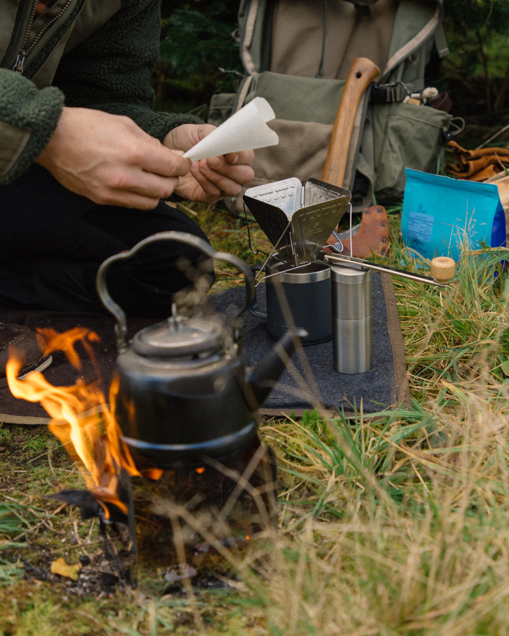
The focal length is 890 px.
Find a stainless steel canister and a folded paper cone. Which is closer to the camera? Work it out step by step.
Stainless steel canister: pixel (352, 319), depth ≈ 117.3 cm
Folded paper cone: pixel (238, 133), depth ≈ 100.8 cm
Compare the depths: 100.8 < 117.3
Closer: folded paper cone
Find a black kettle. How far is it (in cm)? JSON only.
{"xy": [187, 378], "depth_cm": 83.7}
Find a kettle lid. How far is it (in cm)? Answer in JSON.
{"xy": [179, 338], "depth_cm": 84.5}
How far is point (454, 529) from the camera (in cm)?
85.7
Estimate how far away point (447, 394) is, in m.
1.179
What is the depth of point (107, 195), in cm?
104.3
